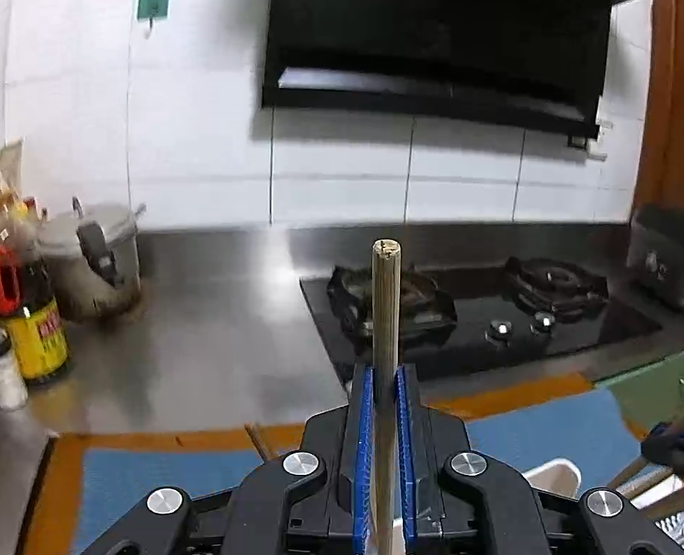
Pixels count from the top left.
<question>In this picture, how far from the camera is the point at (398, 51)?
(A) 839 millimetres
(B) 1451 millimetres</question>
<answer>(A)</answer>
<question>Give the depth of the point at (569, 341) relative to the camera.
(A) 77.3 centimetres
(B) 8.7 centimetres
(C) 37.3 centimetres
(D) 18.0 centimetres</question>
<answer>(A)</answer>
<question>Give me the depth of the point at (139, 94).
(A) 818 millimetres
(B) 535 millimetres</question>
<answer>(A)</answer>
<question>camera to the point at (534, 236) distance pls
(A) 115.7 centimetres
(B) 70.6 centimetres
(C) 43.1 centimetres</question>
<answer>(A)</answer>
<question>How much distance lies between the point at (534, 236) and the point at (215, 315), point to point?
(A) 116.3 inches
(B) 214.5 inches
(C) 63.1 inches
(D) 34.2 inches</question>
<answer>(D)</answer>
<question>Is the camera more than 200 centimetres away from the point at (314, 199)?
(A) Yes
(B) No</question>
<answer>(B)</answer>
